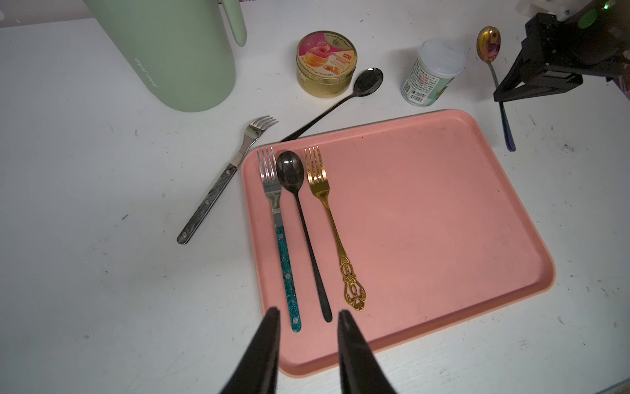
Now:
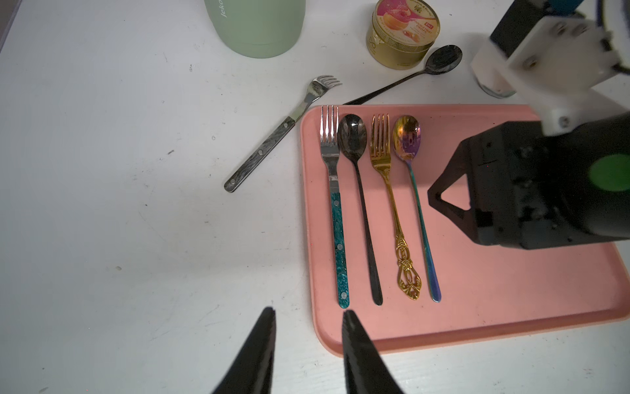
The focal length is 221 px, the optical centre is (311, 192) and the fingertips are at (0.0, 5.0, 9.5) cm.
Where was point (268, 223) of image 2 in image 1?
[221, 266]
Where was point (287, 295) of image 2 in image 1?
[246, 330]
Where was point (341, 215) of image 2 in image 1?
[286, 246]
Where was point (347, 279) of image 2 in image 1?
[297, 304]
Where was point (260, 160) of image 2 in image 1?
[207, 209]
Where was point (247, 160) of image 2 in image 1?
[195, 211]
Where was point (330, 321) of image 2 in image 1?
[287, 346]
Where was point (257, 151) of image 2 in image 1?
[204, 201]
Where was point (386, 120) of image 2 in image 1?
[317, 151]
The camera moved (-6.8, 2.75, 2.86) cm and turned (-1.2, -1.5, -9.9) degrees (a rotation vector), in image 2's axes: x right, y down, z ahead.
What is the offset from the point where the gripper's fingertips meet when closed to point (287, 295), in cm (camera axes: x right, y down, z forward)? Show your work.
Same point in image 1: (246, 330)
Lens distortion: small
With the camera's turn undone = (246, 330) rotated by (1.2, 1.5, 9.9) degrees = (231, 310)
Shift in x = 231 − 287 = -56 px
Pixels from centre = 231 − 311 = -80 px
Depth = (focal length × move right − pixels from centre × move ahead) / shift = (221 × (-6.8) − (-80) × 2.86) / (-56) = (-1502.8 − (-228.8)) / (-56) = -1274 / (-56) = 22.8 cm
Right of the camera ≈ -2.4 cm
Down from the camera ≈ 9.9 cm
From the fingertips = (right, down, depth) − fingertips = (-2.4, 9.9, 22.8) − (0.0, 5.0, 9.5) = (-2.4, 4.9, 13.3) cm
Would closing now pinch that exact spot? no
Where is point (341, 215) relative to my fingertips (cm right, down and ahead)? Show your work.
Same point in image 1: (286, 246)
Lens distortion: small
With the camera's turn undone = (286, 246) rotated by (1.2, 1.5, 9.9) degrees = (283, 236)
Shift in x = 283 − 341 = -58 px
Pixels from centre = 283 − 311 = -28 px
Depth = (focal length × move right − pixels from centre × move ahead) / shift = (221 × (-6.8) − (-28) × 2.86) / (-58) = (-1502.8 − (-80.08)) / (-58) = -1422.72 / (-58) = 24.5 cm
Right of the camera ≈ 3.4 cm
Down from the camera ≈ 2.4 cm
From the fingertips = (right, down, depth) − fingertips = (3.4, 2.4, 24.5) − (0.0, 5.0, 9.5) = (3.4, -2.6, 15.0) cm
Would closing now pinch that exact spot? no
